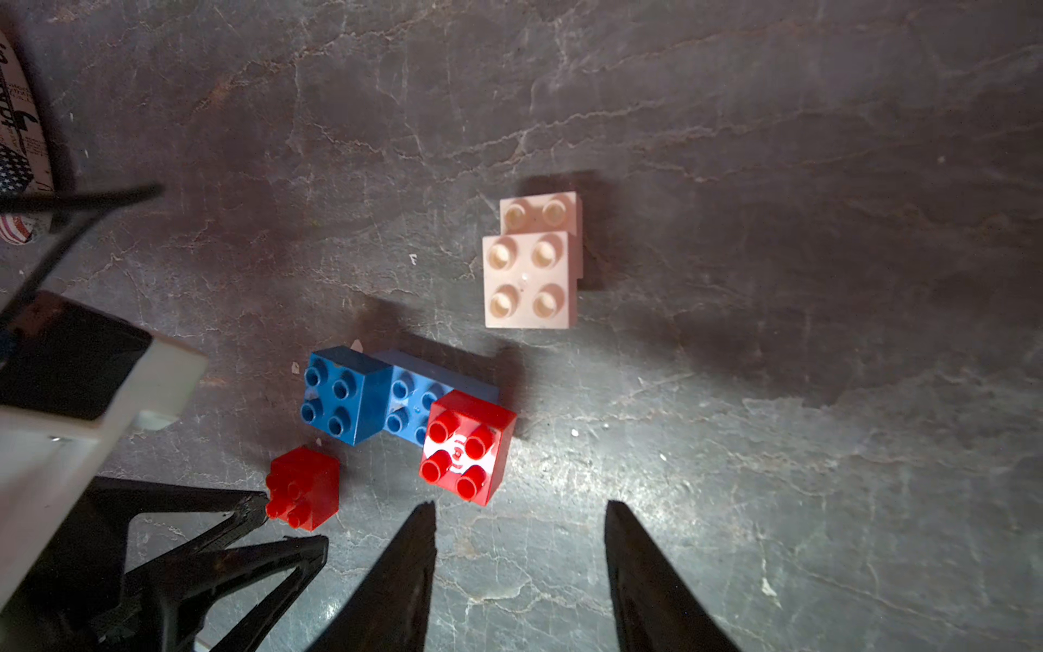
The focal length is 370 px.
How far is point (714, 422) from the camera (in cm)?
15.1
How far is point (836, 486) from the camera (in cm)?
14.0
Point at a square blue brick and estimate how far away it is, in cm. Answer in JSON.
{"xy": [345, 378], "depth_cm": 16.0}
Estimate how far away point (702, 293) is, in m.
0.148
